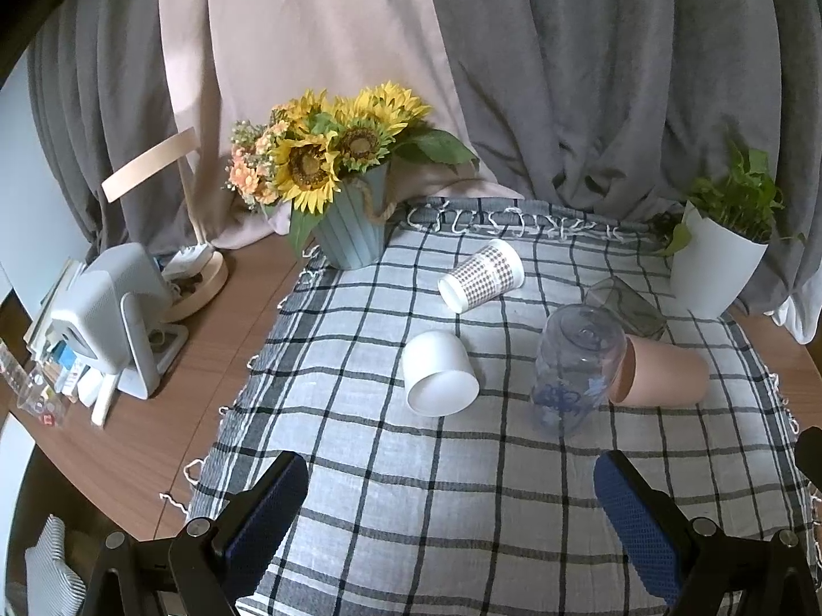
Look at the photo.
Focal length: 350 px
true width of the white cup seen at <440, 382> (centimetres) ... 6.3
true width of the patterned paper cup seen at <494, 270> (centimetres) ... 5.7
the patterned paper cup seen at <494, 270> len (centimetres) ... 10.8
